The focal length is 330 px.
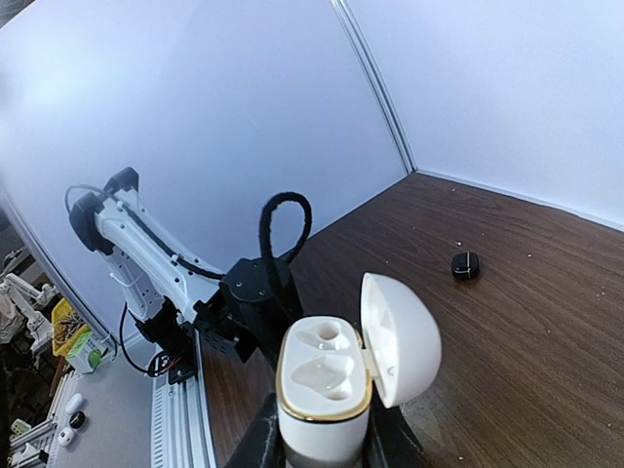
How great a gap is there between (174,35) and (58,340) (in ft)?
3.356

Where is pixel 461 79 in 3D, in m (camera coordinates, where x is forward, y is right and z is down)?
(0.588, 0.298, -0.314)

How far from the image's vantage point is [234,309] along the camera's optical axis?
0.311 meters

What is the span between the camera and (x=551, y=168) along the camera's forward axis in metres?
0.497

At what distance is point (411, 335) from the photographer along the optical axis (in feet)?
0.251

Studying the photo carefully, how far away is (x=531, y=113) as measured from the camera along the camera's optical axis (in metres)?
0.477

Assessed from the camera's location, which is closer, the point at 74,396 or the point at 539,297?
the point at 539,297

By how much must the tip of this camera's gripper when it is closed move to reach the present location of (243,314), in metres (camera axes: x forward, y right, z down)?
(0.191, -0.067, 0.019)

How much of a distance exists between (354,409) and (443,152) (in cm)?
83.4

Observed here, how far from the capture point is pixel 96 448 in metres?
0.465

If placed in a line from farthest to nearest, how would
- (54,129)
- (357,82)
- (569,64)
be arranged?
1. (357,82)
2. (54,129)
3. (569,64)

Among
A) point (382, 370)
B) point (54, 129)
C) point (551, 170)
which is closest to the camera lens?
point (382, 370)

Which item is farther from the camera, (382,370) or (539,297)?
(539,297)

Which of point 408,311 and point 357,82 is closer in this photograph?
point 408,311

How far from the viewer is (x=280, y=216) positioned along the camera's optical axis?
0.866m

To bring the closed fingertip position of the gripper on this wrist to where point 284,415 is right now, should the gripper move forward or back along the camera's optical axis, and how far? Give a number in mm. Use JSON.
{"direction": "back", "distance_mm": 27}

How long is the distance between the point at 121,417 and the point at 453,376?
63.2 cm

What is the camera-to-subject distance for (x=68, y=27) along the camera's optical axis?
1.743 ft

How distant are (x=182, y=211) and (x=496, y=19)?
789mm

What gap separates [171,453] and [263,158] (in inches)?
26.76

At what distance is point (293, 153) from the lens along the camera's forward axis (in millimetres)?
837

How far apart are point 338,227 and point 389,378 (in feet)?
2.496

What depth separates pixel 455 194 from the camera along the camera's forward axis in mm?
708

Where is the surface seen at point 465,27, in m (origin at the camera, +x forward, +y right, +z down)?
(0.493, 0.278, -0.381)

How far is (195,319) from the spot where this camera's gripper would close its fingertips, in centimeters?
28.6

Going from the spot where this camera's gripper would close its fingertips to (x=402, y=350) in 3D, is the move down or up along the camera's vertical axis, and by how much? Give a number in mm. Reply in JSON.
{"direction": "up", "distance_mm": 26}

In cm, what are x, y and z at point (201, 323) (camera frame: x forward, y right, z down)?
(33.9, -12.6, 10.0)
